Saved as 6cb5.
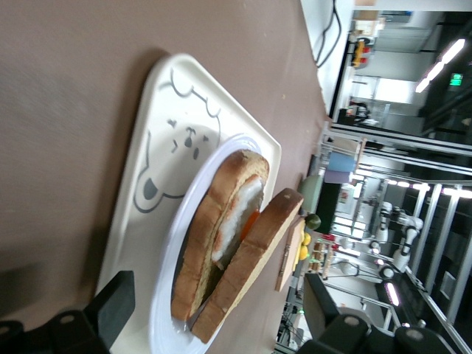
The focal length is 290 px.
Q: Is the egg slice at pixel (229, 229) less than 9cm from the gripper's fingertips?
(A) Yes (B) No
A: (A) Yes
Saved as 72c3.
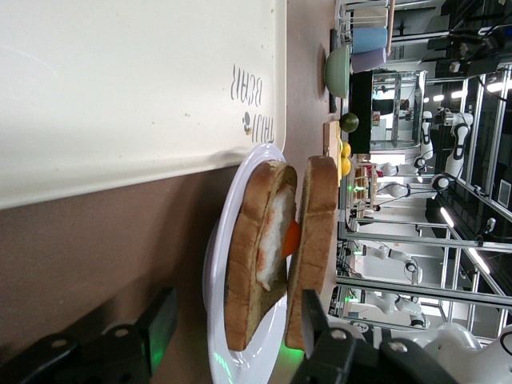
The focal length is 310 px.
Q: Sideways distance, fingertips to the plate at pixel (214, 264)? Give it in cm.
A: left by 1.4cm
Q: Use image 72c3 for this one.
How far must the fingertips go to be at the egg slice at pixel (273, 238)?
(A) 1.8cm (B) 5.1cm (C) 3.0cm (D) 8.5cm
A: (D) 8.5cm
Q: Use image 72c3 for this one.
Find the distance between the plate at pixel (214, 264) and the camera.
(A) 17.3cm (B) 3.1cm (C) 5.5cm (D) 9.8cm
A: (A) 17.3cm
